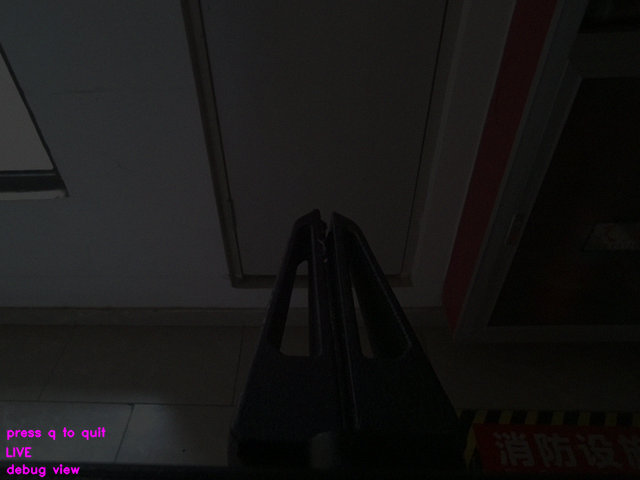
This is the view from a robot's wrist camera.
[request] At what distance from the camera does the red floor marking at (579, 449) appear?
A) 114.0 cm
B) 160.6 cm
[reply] A)
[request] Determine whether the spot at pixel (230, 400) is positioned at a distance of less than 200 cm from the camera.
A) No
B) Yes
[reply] B)
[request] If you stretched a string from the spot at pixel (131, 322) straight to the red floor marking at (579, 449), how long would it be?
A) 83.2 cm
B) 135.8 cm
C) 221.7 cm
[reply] B)
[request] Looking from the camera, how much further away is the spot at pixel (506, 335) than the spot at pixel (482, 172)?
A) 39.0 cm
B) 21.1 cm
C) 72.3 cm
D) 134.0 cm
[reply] B)
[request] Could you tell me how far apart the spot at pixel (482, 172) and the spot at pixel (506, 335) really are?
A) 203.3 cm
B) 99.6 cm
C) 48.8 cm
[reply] C)
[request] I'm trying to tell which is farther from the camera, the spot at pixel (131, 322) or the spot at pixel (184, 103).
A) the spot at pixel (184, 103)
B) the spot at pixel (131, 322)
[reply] B)
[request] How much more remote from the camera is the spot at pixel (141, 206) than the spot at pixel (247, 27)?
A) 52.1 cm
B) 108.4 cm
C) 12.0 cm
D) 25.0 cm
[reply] D)
